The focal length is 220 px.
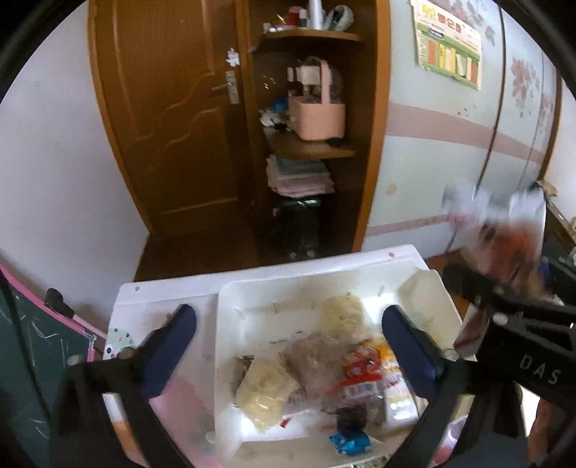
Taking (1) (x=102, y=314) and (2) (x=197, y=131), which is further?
(2) (x=197, y=131)

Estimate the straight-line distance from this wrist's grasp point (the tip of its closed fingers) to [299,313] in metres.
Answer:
0.225

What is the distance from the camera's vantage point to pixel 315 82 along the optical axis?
61.0cm

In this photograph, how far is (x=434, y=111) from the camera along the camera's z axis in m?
0.558

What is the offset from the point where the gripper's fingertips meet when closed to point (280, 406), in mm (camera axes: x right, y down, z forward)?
(-6, 135, 56)

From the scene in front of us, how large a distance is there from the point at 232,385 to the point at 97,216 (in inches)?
45.30

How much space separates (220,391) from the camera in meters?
0.194

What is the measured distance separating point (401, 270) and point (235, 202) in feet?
4.153

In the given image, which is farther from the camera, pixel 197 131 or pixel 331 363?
pixel 197 131

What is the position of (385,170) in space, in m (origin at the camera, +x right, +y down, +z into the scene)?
(0.363, -0.269, 0.723)

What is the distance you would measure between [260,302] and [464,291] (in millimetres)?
275

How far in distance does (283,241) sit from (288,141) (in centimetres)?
57.9

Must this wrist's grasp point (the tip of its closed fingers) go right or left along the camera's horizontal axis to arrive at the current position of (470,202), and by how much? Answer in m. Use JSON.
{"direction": "right", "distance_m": 0.115}

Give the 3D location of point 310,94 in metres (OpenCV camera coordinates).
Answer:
(0.106, -0.664, 0.815)

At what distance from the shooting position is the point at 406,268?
0.309 metres

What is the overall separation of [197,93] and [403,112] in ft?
3.246

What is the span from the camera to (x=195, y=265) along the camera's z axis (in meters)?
1.285

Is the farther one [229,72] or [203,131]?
[203,131]

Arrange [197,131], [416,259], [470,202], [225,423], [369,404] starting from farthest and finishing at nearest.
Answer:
[197,131], [416,259], [369,404], [225,423], [470,202]

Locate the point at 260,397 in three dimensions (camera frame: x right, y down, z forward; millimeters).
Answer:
(-27, 157, 186)

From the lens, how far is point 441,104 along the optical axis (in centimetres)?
53.8

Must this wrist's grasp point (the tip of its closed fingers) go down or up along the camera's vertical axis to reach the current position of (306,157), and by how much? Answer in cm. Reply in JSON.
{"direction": "up", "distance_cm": 32.9}

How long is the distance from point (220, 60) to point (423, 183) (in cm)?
114.0

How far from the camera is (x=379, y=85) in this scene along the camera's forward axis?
1.567 ft

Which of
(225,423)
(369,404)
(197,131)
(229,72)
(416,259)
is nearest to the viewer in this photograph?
(225,423)

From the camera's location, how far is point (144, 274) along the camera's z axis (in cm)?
122.3

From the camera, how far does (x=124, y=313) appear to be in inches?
13.49
